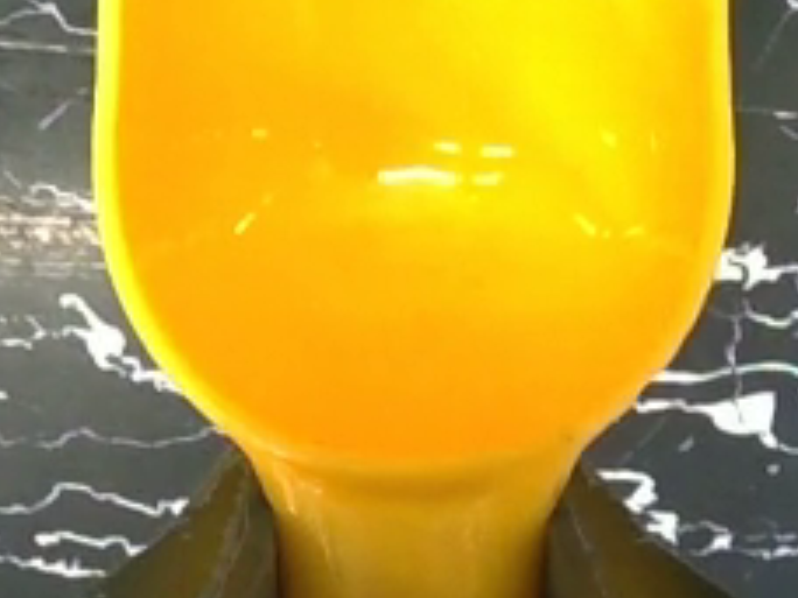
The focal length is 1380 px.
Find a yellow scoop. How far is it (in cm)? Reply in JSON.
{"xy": [418, 96], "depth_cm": 13.7}
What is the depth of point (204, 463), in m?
0.36
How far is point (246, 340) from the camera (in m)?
0.12
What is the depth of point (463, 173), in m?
0.14
